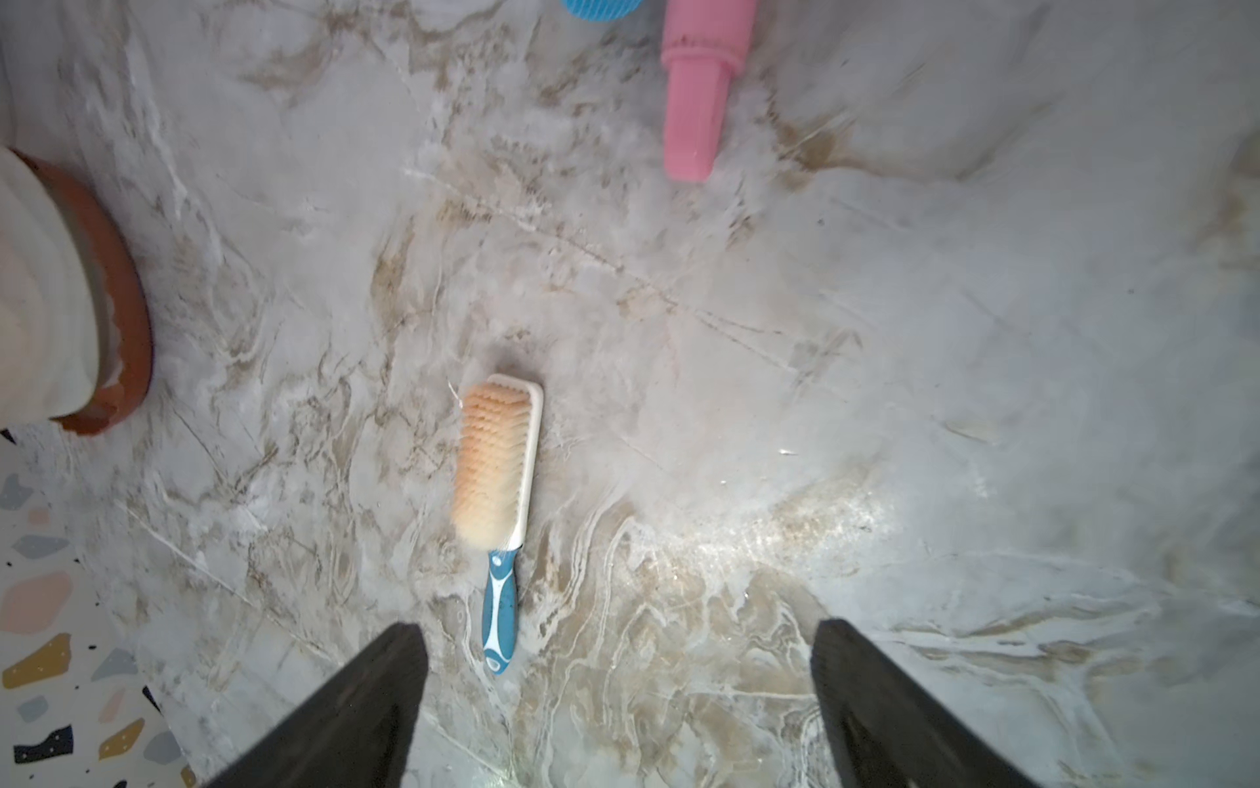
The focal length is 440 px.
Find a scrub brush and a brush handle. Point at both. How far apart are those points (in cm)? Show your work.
Scrub brush: pixel (505, 403), depth ≈ 22.1 cm
Brush handle: pixel (501, 584), depth ≈ 26.9 cm
Gap in the image plane ≈ 10.5 cm
Depth gap = 26.9 - 22.1 = 4.8 cm
Total distance = sqrt(gap in the image plane^2 + depth gap^2) = sqrt(10.5^2 + 4.8^2) = 11.5 cm
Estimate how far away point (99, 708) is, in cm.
52.9
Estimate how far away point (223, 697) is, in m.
0.461
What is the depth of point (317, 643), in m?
0.375
